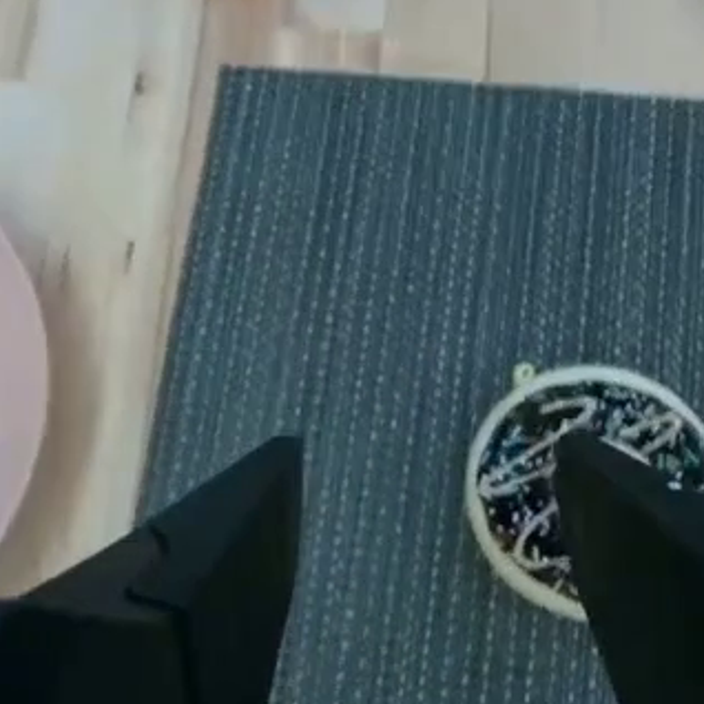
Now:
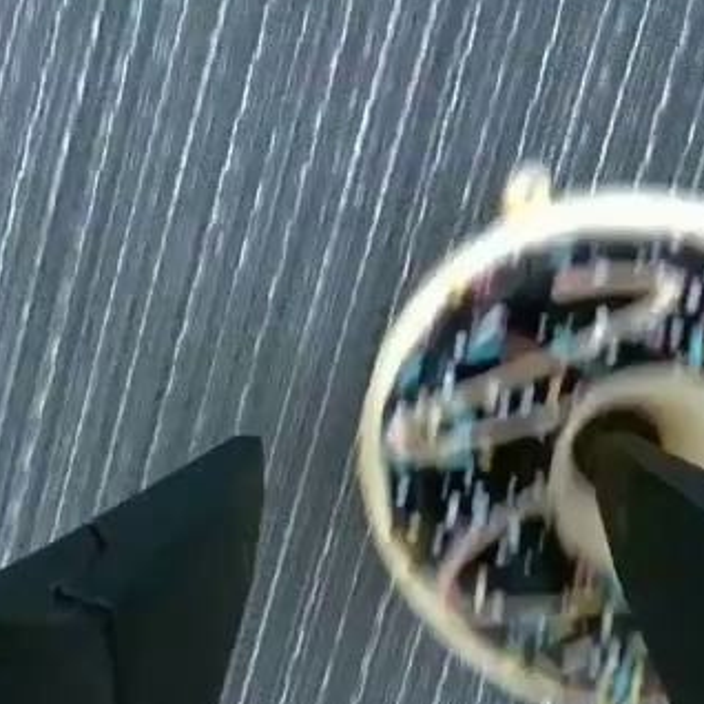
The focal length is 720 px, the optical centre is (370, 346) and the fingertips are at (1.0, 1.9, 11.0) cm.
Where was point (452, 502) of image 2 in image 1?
[515, 512]
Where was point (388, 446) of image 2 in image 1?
[482, 497]
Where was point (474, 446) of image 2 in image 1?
[519, 484]
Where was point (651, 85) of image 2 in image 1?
[575, 315]
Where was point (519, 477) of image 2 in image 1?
[542, 497]
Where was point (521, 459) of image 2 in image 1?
[541, 488]
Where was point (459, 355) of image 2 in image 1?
[505, 447]
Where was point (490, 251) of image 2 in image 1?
[511, 401]
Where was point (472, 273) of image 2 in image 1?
[505, 412]
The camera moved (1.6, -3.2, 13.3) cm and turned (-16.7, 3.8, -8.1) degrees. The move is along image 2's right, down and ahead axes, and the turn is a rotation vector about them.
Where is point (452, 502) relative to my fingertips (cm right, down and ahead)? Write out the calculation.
Match in image 1: (515, 512)
Lens distortion: small
Corrected for the turn = (515, 512) rotated by (16.7, -3.8, 8.1) degrees = (453, 314)
Disparity in y = 314 − 502 = -188 px
Pixels from centre = 314 − 346 = -32 px
Depth = (focal length × move down − pixels from centre × move ahead) ÷ disparity = (720 × (-3.2) − (-32) × 13.3) ÷ (-188) = (-2304 − (-425.6)) ÷ (-188) = -1878.4 ÷ (-188) = 10.0 cm
Right of the camera = (x − centre x) × depth ÷ focal length = (452 − 370) × 10.0 ÷ 720 = 1.1 cm
Down from the camera = (y − centre y) × depth ÷ focal length = (502 − 346) × 10.0 ÷ 720 = 2.2 cm
From the fingertips = (right, down, depth) − fingertips = (1.1, 2.2, 10.0) − (1.0, 1.9, 11.0) = (0.1, 0.3, -1.0) cm
Between the fingers? yes
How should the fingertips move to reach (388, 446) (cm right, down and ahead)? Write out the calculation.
Match in image 1: (482, 497)
Lens distortion: small
Corrected for the turn = (482, 497) rotated by (16.7, -3.8, 8.1) degrees = (425, 296)
Disparity in y = 296 − 446 = -150 px
Pixels from centre = 296 − 346 = -50 px
Depth = (focal length × move down − pixels from centre × move ahead) ÷ disparity = (720 × (-3.2) − (-50) × 13.3) ÷ (-150) = (-2304 − (-665)) ÷ (-150) = -1639 ÷ (-150) = 10.9 cm
Right of the camera = (x − centre x) × depth ÷ focal length = (388 − 370) × 10.9 ÷ 720 = 0.3 cm
Down from the camera = (y − centre y) × depth ÷ focal length = (446 − 346) × 10.9 ÷ 720 = 1.5 cm
From the fingertips = (right, down, depth) − fingertips = (0.3, 1.5, 10.9) − (1.0, 1.9, 11.0) = (-0.7, -0.4, -0.1) cm
Between the fingers? yes
